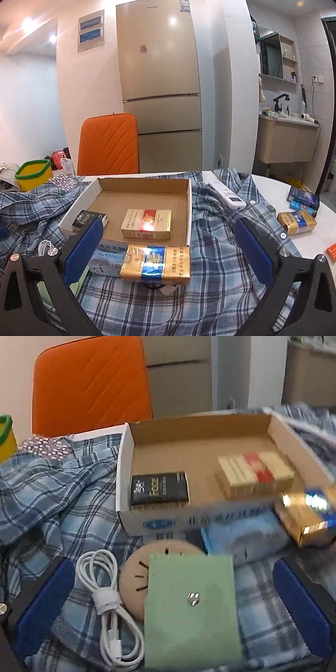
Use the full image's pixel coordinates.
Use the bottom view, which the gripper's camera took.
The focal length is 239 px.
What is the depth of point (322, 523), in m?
0.183
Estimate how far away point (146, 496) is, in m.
0.257
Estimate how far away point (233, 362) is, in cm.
127.7
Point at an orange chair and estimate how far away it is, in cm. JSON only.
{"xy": [91, 380], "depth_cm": 56.2}
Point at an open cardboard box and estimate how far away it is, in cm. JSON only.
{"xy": [206, 444], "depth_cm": 36.6}
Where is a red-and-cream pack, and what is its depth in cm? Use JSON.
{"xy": [254, 470], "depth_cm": 28.0}
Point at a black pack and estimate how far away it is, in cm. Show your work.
Position in the image: (158, 488)
Edge pixels: (130, 492), (188, 487)
Size in pixels = √((188 - 130)² + (492 - 487)²) = 58 px
Actual size ≈ 6.4 cm
Distance = focal length × actual size / size in pixels = 239 × 6.4 / 58 = 26.4 cm
